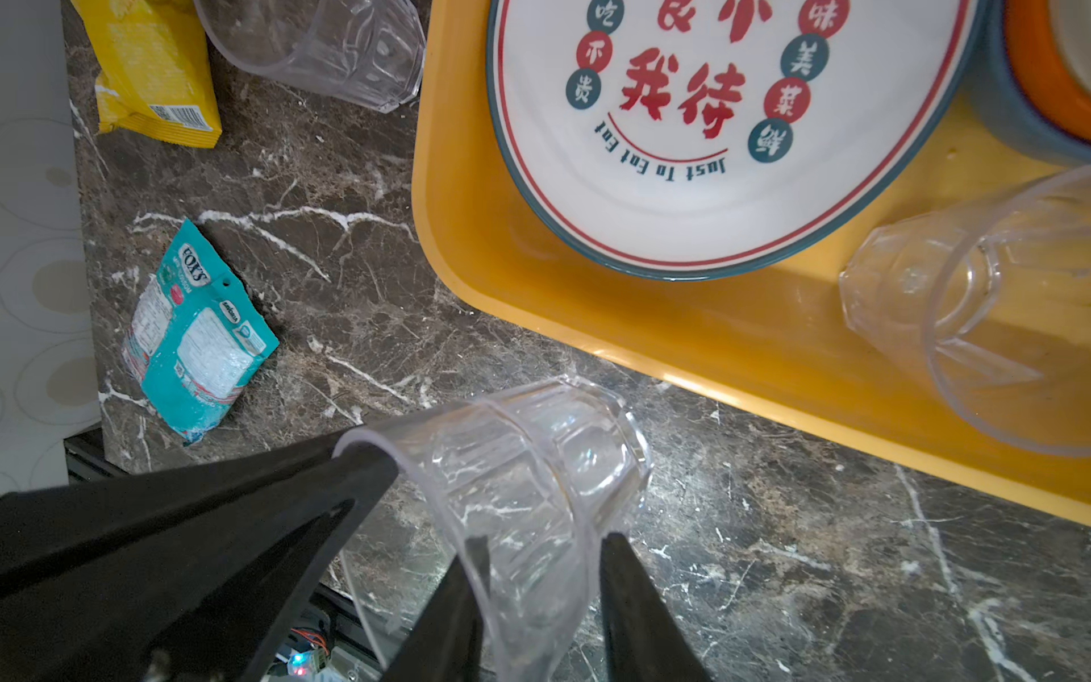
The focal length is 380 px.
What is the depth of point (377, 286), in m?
0.29
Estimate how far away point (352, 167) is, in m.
0.28
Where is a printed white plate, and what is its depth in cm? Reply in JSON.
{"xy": [702, 129], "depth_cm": 18.6}
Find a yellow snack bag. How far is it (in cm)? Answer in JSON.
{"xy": [153, 83], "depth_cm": 27.7}
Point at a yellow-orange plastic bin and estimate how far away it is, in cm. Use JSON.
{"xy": [748, 339], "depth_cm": 21.7}
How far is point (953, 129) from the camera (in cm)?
17.9
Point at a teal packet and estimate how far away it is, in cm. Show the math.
Position in the image: (199, 339)
Endpoints: (148, 284), (238, 394)
Size in the image = sqrt((238 - 148)**2 + (394 - 284)**2) = 142 px
Physical size ~ 12.1 cm
Depth = focal length * physical size / size in the image = 380 * 12.1 / 142 = 32.4 cm
